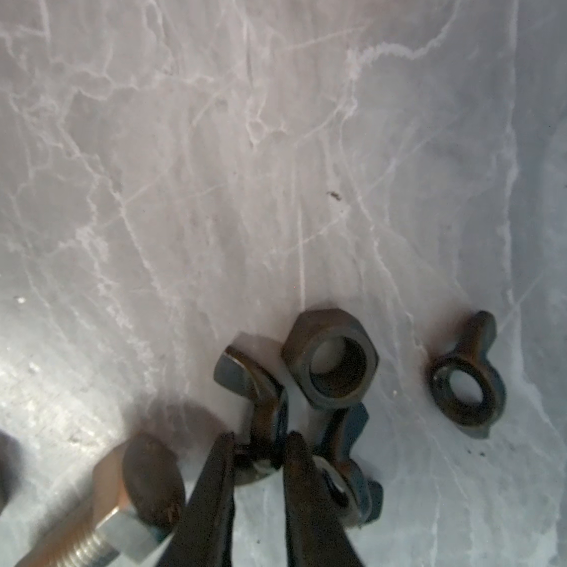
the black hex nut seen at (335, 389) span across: 2.3 cm
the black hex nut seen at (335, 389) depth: 9.6 cm
